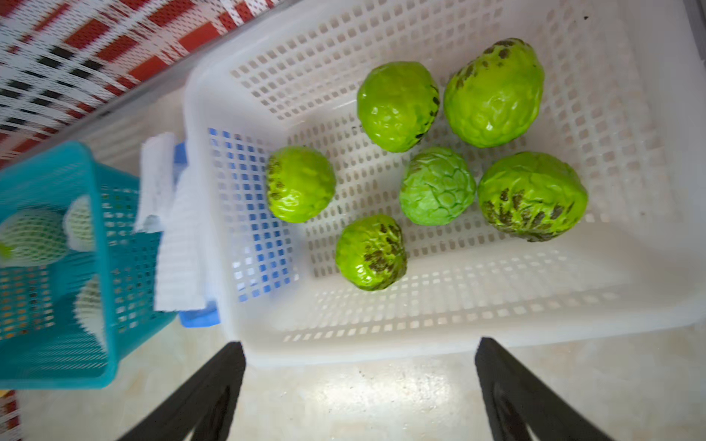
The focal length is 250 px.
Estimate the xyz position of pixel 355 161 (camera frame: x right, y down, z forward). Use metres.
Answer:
(0.004, -0.065, 0.295)

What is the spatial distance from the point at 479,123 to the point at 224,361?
8.69 inches

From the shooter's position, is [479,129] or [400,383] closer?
[479,129]

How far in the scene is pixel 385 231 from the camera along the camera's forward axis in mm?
227

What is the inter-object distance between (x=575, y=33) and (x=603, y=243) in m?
0.149

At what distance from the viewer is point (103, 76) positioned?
1.364 feet

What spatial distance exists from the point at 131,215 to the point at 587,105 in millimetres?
490

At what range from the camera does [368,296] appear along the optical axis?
0.254m

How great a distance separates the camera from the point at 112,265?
0.946ft

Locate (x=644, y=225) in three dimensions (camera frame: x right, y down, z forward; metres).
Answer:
(0.193, 0.003, 0.164)

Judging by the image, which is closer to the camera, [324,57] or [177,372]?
[324,57]

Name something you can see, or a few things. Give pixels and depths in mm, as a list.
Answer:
- white basket (635, 111): 154 mm

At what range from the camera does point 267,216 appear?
285mm

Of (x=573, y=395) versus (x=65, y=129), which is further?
(x=65, y=129)

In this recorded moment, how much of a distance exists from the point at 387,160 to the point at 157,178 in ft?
0.807

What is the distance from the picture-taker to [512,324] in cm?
16.4

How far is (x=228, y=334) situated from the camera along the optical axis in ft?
0.759

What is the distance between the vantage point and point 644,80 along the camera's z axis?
14.5cm
